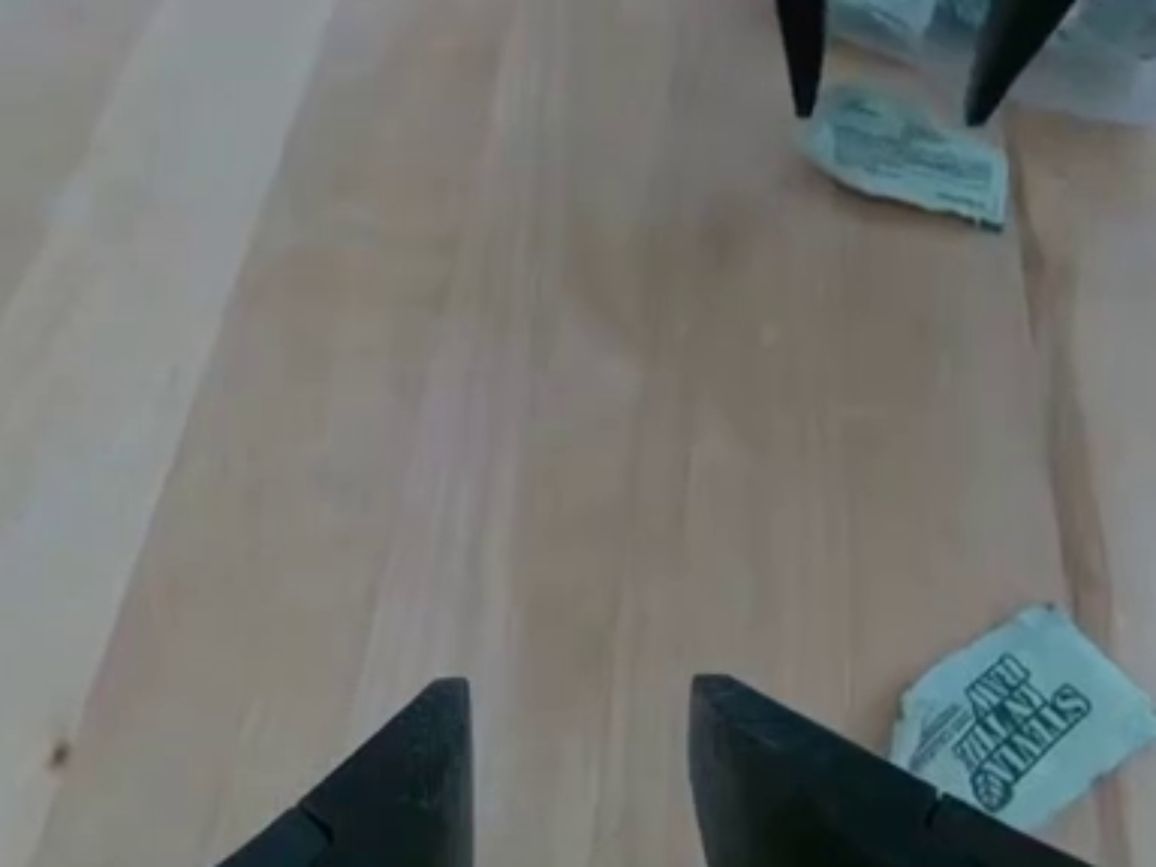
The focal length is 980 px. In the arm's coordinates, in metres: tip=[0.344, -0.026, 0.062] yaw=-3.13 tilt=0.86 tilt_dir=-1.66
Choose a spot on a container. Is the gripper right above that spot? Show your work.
Container: at (1148, 40)
Spot straight below the gripper: (497, 836)
Error right in the image ≈ 0.173 m
Error up in the image ≈ 0.207 m
Image right, in the arm's axes = (cos(yaw), sin(yaw)) = (cos(-3.13), sin(-3.13)) = (-1.000, -0.012)
Image up, in the arm's axes = (-sin(yaw), cos(yaw)) = (0.012, -1.000)
Move = error right × image right + error up × image up = 0.173 × (-1.000, -0.012) + 0.207 × (0.012, -1.000) = (-0.171, -0.209) m
Target = tip + move = (0.344, -0.026) + (-0.171, -0.209) = (0.173, -0.235) m
Distance to move = √((-0.171)² + (-0.209)²) = 0.270 m
Lined up (within 0.02 m)? 0.270 ≥ 0.02, so no
